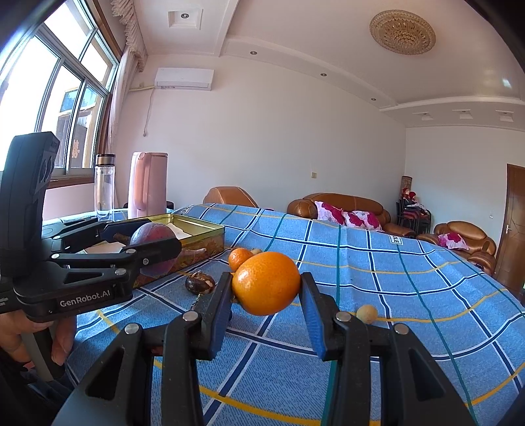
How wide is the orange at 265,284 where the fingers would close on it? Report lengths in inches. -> The orange at 265,284: about 1.5 inches.
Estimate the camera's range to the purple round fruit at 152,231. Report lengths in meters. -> Close to 0.153 meters.
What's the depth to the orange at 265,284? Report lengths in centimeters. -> Around 10.0 centimeters.
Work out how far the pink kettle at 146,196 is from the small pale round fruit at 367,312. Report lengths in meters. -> About 0.596 meters, straight-line.
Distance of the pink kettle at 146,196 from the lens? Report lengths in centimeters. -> About 51.6 centimeters.
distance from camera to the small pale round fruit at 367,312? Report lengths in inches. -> Estimated at 8.0 inches.
